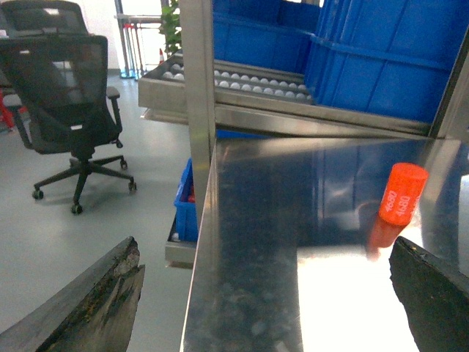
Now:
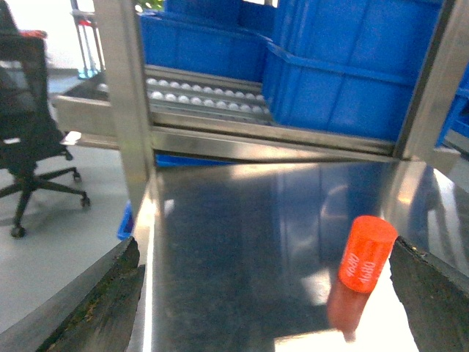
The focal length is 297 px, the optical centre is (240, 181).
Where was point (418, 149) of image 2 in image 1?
[453, 129]
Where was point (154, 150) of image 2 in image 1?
[216, 124]
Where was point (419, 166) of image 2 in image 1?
[453, 143]
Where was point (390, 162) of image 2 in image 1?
[426, 140]
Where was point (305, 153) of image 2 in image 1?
[346, 130]
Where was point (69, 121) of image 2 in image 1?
[147, 99]
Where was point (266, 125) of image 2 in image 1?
[312, 105]
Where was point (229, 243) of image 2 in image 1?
[286, 190]
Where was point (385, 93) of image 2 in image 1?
[422, 77]
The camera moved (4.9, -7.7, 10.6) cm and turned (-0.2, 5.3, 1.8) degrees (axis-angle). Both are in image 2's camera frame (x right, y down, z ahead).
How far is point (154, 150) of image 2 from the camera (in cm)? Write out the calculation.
In image 1: (216, 124)
Lens distortion: small
With the camera's turn undone = (216, 124) rotated by (0.2, -5.3, -1.8) degrees = (186, 123)
Shift in x = 186 - 154 = 32 px
Pixels from centre = 186 - 240 = -54 px
Depth = (focal length * move right - pixels from centre * move ahead) / shift = (297 * 4.9 - (-54) * 10.6) / 32 = (1455.3 - (-572.4)) / 32 = 2027.7 / 32 = 63.4 cm
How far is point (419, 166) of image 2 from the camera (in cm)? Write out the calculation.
In image 1: (453, 143)
Lens distortion: small
With the camera's turn undone = (453, 143) rotated by (0.2, -5.3, -1.8) degrees = (413, 138)
Shift in y = 138 - 166 = -28 px
Pixels from centre = 138 - 181 = -43 px
Depth = (focal length * move down - pixels from centre * move ahead) / shift = (297 * (-7.7) - (-43) * 10.6) / (-28) = (-2286.9 - (-455.8)) / (-28) = -1831.1 / (-28) = 65.4 cm
